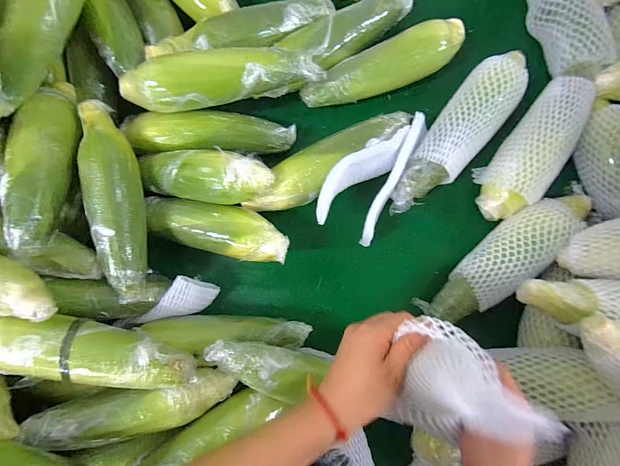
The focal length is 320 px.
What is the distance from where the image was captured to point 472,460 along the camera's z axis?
0.265 m

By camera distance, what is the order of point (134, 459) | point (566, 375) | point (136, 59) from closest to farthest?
point (566, 375)
point (134, 459)
point (136, 59)

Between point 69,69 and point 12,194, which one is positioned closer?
point 12,194

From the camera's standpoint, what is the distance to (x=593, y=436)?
34.0 centimetres

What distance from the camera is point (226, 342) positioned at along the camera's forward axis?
36.5 centimetres

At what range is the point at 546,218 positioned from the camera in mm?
395

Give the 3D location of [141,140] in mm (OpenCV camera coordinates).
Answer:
(-221, -122, 414)

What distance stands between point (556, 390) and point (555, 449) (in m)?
0.114

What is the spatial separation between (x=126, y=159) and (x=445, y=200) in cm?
44.2

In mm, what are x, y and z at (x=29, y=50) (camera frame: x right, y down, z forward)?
(-323, -210, 363)

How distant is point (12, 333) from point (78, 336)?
0.190 ft

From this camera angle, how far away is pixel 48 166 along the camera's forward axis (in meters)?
0.361

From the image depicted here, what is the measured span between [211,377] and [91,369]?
12.3 cm

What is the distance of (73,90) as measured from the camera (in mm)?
433

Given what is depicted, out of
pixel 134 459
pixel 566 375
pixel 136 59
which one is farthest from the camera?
pixel 136 59

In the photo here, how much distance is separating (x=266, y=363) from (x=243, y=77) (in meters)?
0.339

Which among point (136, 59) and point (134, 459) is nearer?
point (134, 459)

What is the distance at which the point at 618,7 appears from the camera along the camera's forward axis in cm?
42.8

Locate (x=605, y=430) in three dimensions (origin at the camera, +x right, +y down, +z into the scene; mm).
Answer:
(314, 210, 335)

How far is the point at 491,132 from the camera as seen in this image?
41.7 centimetres

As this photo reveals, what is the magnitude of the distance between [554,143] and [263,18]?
0.413 meters

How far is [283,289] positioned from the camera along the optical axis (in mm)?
464
